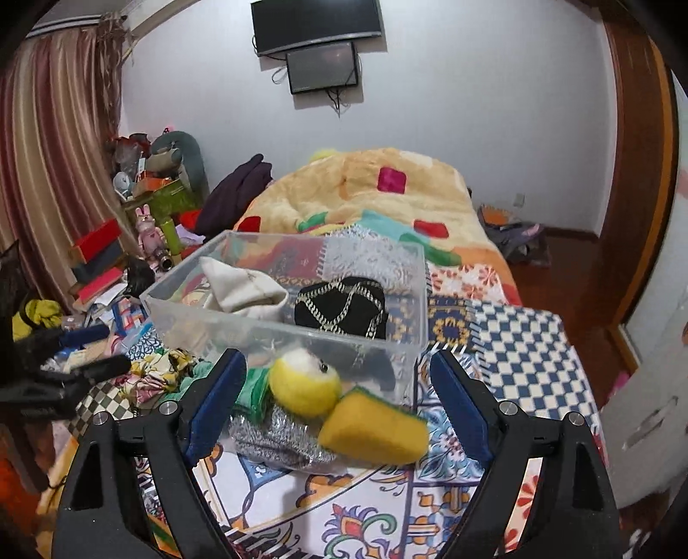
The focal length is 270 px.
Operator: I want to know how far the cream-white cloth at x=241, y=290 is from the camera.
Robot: 25.2cm
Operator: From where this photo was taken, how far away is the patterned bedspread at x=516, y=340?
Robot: 24.2cm
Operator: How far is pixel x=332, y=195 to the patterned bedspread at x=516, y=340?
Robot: 65.7cm
